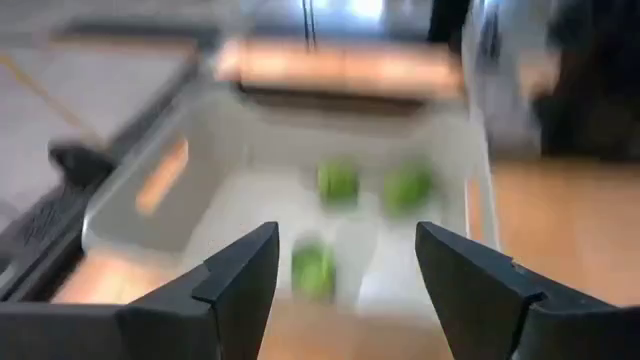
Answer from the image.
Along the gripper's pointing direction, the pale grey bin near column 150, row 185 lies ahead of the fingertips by 88 mm.
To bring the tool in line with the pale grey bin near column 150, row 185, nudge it left.
